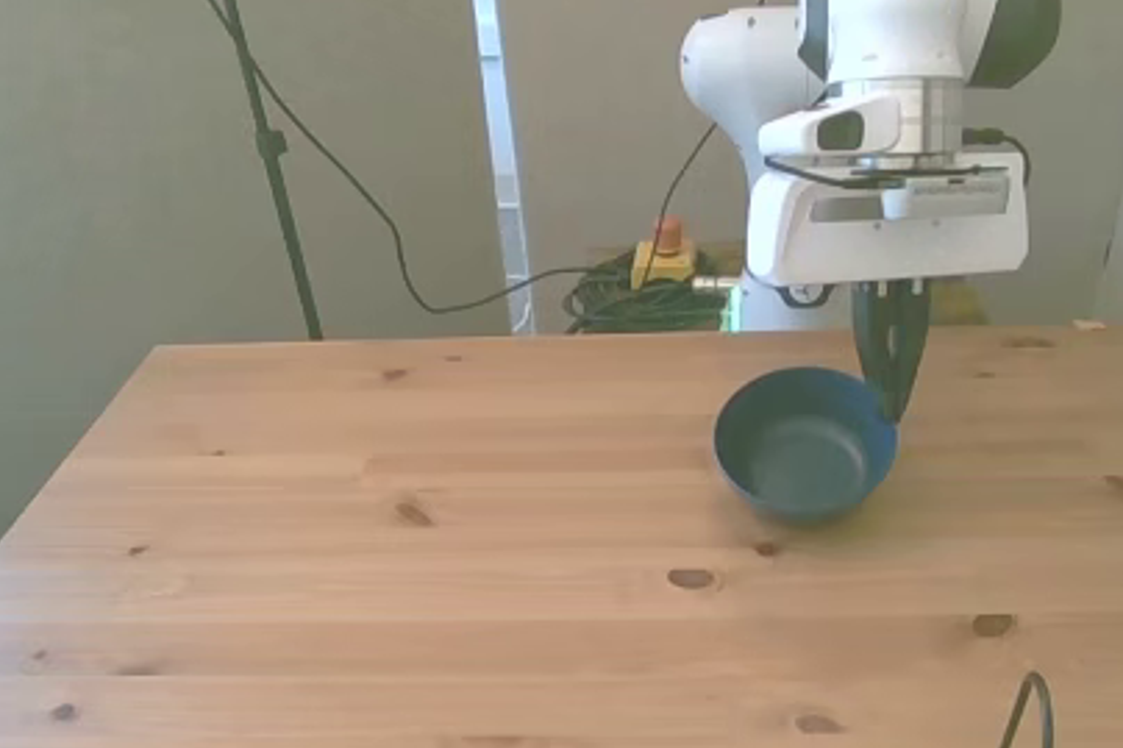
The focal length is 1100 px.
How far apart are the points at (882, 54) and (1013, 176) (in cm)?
13.2
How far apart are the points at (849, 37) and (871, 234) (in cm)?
12.2
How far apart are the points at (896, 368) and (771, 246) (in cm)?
13.0
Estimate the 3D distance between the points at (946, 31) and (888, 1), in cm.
4.2
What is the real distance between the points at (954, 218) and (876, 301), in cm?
7.5
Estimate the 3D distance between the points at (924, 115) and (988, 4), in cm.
12.8
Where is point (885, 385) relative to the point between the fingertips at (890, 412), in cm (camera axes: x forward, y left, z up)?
-1.9, 0.8, 1.9
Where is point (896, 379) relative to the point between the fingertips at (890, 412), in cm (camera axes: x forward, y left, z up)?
-1.7, 0.0, 2.2
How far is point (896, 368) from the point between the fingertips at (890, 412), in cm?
3.5
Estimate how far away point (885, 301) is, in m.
0.722
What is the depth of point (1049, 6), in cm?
74.3
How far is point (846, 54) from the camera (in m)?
0.684
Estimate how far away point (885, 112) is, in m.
0.666
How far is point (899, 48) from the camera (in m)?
0.664
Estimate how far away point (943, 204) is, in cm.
71.8
